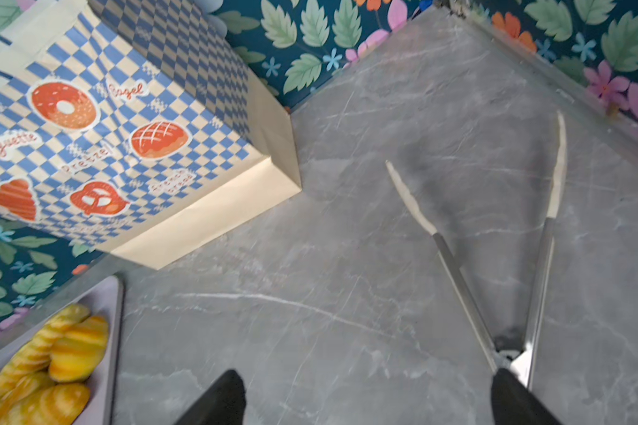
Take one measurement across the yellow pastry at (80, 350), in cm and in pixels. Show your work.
Physical size ≈ 6.2 cm
Opposite edges: (64, 334), (96, 366)
Apparent size = √((96 - 64)² + (366 - 334)²) = 45 px
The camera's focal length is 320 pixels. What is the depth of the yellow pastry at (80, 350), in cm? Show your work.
Distance = focal length · physical size / apparent size = 320 · 6.2 / 45 = 44.1 cm
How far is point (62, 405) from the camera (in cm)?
41.3
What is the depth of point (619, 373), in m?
0.23
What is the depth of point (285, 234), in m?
0.43
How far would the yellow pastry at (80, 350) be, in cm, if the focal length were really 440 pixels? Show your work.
Distance = focal length · physical size / apparent size = 440 · 6.2 / 45 = 60.6 cm
